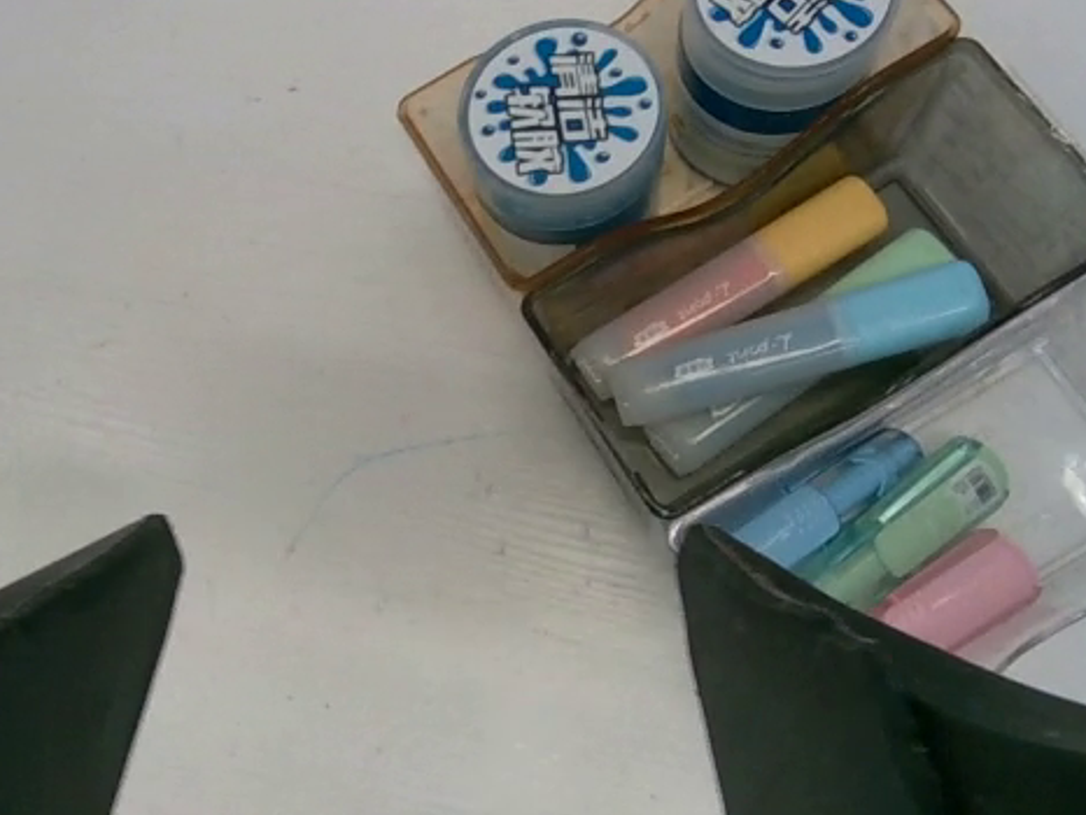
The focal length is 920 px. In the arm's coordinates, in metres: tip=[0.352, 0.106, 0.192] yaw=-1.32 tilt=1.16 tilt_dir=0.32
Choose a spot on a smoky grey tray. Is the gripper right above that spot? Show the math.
Smoky grey tray: at (1063, 147)
Going straight down, the gripper lands at: (525, 626)
Offset right in the image ≈ 0.166 m
Offset up in the image ≈ 0.131 m
Image right, in the arm's axes = (cos(yaw), sin(yaw)) = (cos(-1.32), sin(-1.32)) = (0.248, -0.969)
Image up, in the arm's axes = (-sin(yaw), cos(yaw)) = (0.969, 0.248)
Move = offset right * image right + offset up * image up = 0.166 * (0.248, -0.969) + 0.131 * (0.969, 0.248) = (0.168, -0.128) m
Goal = tip + move = (0.352, 0.106) + (0.168, -0.128) = (0.520, -0.022) m
Distance to move = sqrt(0.168^2 + (-0.128)^2) = 0.211 m
Lined up (within 0.02 m)? 0.211 >= 0.02, so no
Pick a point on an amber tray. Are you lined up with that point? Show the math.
Amber tray: at (427, 108)
Going straight down, the gripper lands at: (525, 626)
Offset right in the image ≈ -0.023 m
Offset up in the image ≈ 0.160 m
Image right, in the arm's axes = (cos(yaw), sin(yaw)) = (cos(-1.32), sin(-1.32)) = (0.248, -0.969)
Image up, in the arm's axes = (-sin(yaw), cos(yaw)) = (0.969, 0.248)
Move = offset right * image right + offset up * image up = -0.023 * (0.248, -0.969) + 0.160 * (0.969, 0.248) = (0.149, 0.062) m
Goal = tip + move = (0.352, 0.106) + (0.149, 0.062) = (0.501, 0.168) m
Distance to move = sqrt(0.149^2 + 0.062^2) = 0.161 m
Lined up (within 0.02 m)? 0.161 >= 0.02, so no
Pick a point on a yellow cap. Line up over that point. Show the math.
Yellow cap: at (823, 231)
Going straight down, the gripper lands at: (525, 626)
Offset right in the image ≈ 0.107 m
Offset up in the image ≈ 0.131 m
Image right, in the arm's axes = (cos(yaw), sin(yaw)) = (cos(-1.32), sin(-1.32)) = (0.248, -0.969)
Image up, in the arm's axes = (-sin(yaw), cos(yaw)) = (0.969, 0.248)
Move = offset right * image right + offset up * image up = 0.107 * (0.248, -0.969) + 0.131 * (0.969, 0.248) = (0.153, -0.071) m
Goal = tip + move = (0.352, 0.106) + (0.153, -0.071) = (0.505, 0.035) m
Distance to move = sqrt(0.153^2 + (-0.071)^2) = 0.169 m
Lined up to begin with (within 0.02 m)? 0.169 >= 0.02, so no
